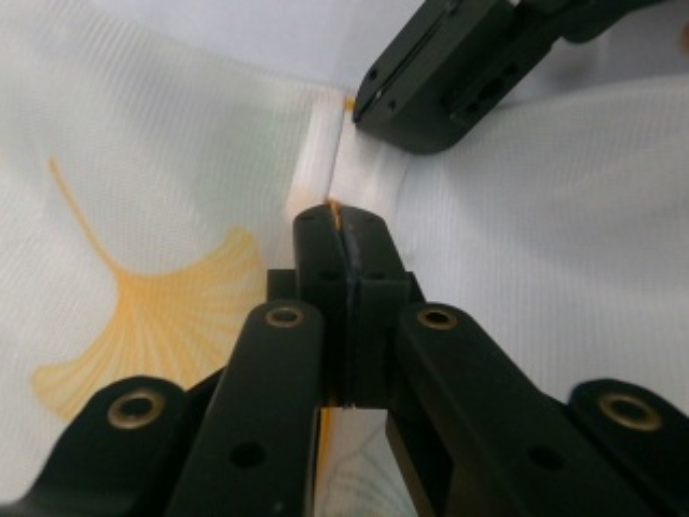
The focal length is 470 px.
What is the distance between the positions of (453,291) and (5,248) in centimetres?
11.3

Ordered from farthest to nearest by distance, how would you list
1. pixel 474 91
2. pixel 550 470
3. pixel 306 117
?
1. pixel 306 117
2. pixel 474 91
3. pixel 550 470

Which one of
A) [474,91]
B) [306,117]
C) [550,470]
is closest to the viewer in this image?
[550,470]

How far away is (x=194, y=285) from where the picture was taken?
0.11m

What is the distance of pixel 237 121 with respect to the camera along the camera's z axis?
12.5cm

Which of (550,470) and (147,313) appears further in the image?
(147,313)

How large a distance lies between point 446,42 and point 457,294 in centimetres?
5.6

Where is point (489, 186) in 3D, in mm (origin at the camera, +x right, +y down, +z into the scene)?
(36, -18, 122)

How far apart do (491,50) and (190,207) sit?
0.08 meters

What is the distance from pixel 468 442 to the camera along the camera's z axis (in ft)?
0.15

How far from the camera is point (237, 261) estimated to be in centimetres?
11.3

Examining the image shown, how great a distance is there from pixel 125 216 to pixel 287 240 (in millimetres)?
42

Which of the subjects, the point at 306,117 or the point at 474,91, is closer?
the point at 474,91

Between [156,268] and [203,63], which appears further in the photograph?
[203,63]

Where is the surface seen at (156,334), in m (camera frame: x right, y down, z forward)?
(-0.045, 0.018, 0.106)

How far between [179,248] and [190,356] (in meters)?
0.03

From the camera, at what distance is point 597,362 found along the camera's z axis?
103 millimetres

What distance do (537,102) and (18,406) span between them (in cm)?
14.5

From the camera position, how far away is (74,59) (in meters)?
0.13

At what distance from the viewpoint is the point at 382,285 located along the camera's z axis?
0.217 ft

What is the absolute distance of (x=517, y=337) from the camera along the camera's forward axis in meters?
0.11

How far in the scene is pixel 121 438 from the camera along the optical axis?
4.7cm

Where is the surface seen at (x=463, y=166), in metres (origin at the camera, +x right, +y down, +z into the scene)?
(0.031, -0.024, 0.124)
